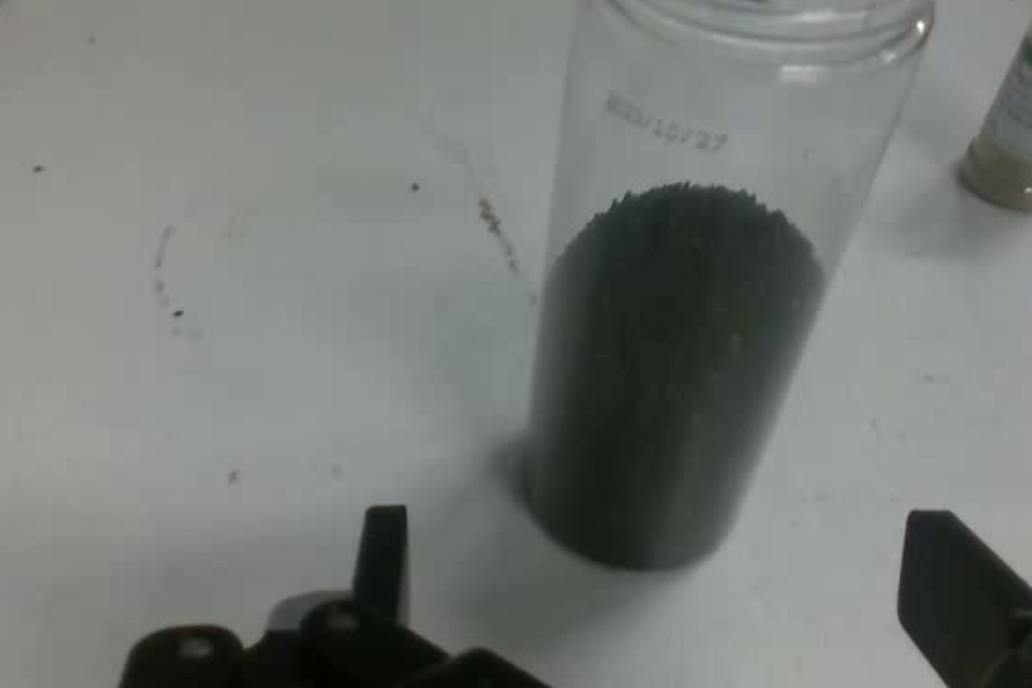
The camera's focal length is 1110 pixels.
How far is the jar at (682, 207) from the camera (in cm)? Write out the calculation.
Physical span ≈ 6.2 cm
Edges: (554, 175), (844, 248)
Span in the image = √((844 - 554)² + (248 - 175)²) = 299 px
Distance = focal length × physical span / span in the image = 1110 × 6.2 / 299 = 23.0 cm
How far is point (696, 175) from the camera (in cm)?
20.5
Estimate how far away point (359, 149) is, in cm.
42.5
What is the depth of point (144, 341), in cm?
35.7
